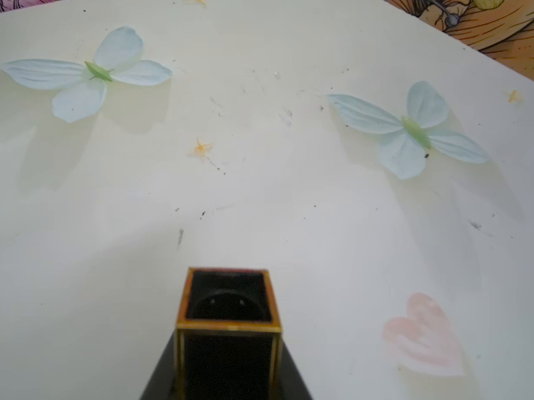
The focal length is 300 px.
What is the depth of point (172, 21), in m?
0.281
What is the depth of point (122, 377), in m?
0.119
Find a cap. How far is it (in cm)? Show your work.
Location: (228, 356)
Opposite edges: (175, 357), (281, 357)
Size in pixels = 281 - 175 = 106 px
Physical size ≈ 2.3 cm
Depth = focal length × physical size / size in pixels = 300 × 2.3 / 106 = 6.5 cm
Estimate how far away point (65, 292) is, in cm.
13.5
